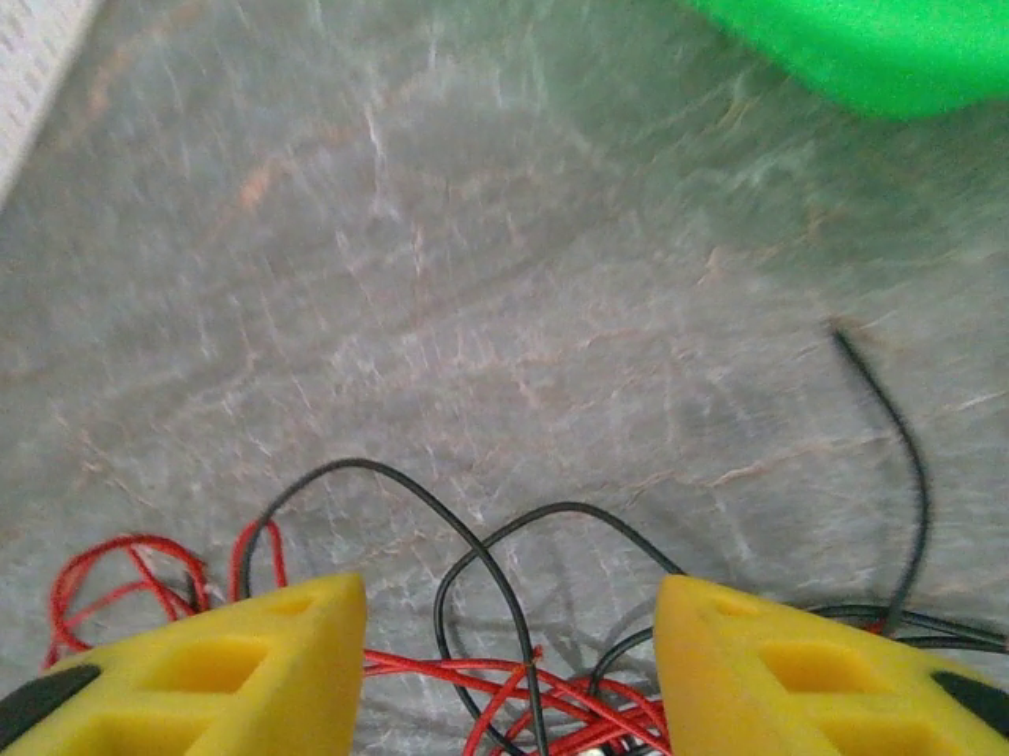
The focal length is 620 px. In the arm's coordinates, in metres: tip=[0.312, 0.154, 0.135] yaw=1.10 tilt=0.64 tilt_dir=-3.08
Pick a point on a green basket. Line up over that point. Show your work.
Green basket: pixel (894, 59)
Going straight down, the gripper lands at: (638, 507)
Offset right in the picture ≈ 0.061 m
Offset up in the picture ≈ 0.088 m
Picture right, in the arm's axes = (cos(yaw), sin(yaw)) = (cos(1.10), sin(1.10)) = (0.454, 0.891)
Picture up, in the arm's axes = (-sin(yaw), cos(yaw)) = (-0.891, 0.454)
Move = offset right × picture right + offset up × picture up = 0.061 × (0.454, 0.891) + 0.088 × (-0.891, 0.454) = (-0.051, 0.094) m
Goal = tip + move = (0.312, 0.154) + (-0.051, 0.094) = (0.261, 0.248) m
Distance to move = √((-0.051)² + 0.094²) = 0.107 m
Lined up before moving (within 0.02 m)? 0.107 ≥ 0.02, so no
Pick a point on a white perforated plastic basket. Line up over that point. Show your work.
White perforated plastic basket: pixel (40, 30)
Going straight down, the gripper lands at: (638, 507)
Offset right in the picture ≈ -0.255 m
Offset up in the picture ≈ 0.205 m
Picture right, in the arm's axes = (cos(yaw), sin(yaw)) = (cos(1.10), sin(1.10)) = (0.454, 0.891)
Picture up, in the arm's axes = (-sin(yaw), cos(yaw)) = (-0.891, 0.454)
Move = offset right × picture right + offset up × picture up = -0.255 × (0.454, 0.891) + 0.205 × (-0.891, 0.454) = (-0.298, -0.134) m
Goal = tip + move = (0.312, 0.154) + (-0.298, -0.134) = (0.014, 0.020) m
Distance to move = √((-0.298)² + (-0.134)²) = 0.327 m
Lined up before moving (within 0.02 m)? 0.327 ≥ 0.02, so no
